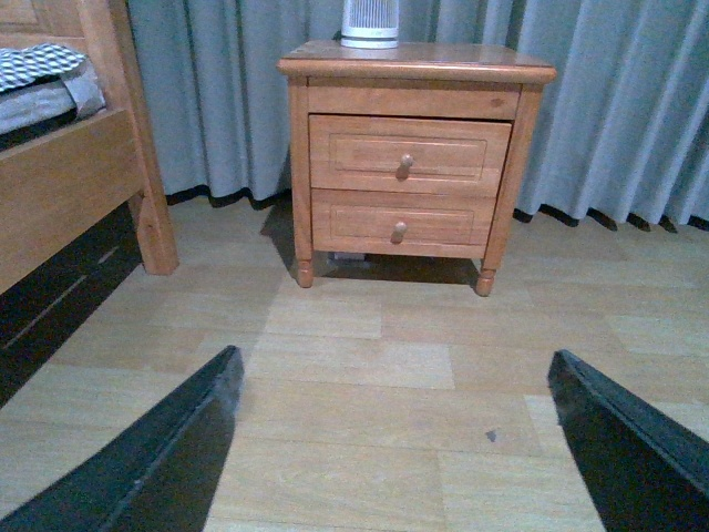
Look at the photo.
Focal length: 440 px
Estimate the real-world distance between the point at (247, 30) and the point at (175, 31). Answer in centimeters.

19 centimeters

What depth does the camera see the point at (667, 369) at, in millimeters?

821 millimeters

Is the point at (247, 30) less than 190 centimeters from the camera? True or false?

true

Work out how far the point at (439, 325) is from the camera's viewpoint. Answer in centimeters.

93 centimeters

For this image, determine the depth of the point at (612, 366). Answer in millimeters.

825 millimeters

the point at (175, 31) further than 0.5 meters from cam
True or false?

true

